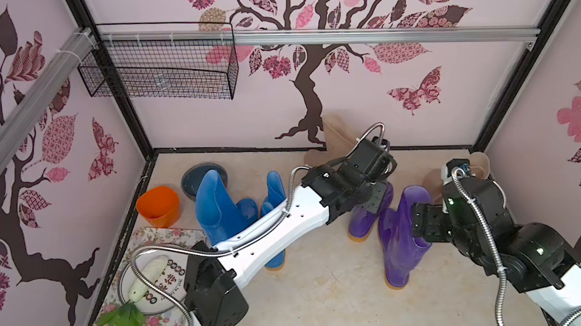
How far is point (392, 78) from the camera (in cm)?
107.9
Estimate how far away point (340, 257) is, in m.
0.96
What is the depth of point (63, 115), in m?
0.83
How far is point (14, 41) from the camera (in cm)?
69.7
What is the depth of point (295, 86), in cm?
110.4
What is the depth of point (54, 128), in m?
0.80
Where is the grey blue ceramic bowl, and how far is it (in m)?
(189, 178), 1.077 m
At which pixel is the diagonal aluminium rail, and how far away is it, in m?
(45, 91), 0.725 m
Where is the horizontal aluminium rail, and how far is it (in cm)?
(139, 37), 92.5 cm
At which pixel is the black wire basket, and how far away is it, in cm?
(187, 70), 81.5 cm
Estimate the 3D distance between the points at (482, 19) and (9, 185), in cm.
116.9
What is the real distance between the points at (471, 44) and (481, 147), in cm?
38.7
